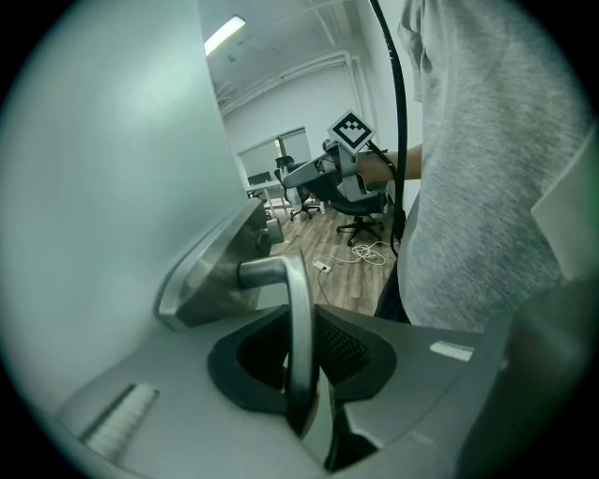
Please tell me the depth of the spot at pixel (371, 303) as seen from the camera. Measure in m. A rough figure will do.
Roughly 1.0 metres
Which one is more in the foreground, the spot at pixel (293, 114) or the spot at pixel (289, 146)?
The spot at pixel (293, 114)
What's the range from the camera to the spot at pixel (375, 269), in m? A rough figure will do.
Roughly 1.3 metres
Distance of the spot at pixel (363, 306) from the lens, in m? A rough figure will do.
Roughly 1.0 metres
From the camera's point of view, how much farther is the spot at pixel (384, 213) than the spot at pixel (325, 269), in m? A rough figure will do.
Roughly 0.6 metres
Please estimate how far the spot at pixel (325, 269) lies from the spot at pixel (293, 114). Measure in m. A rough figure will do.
Roughly 3.0 metres
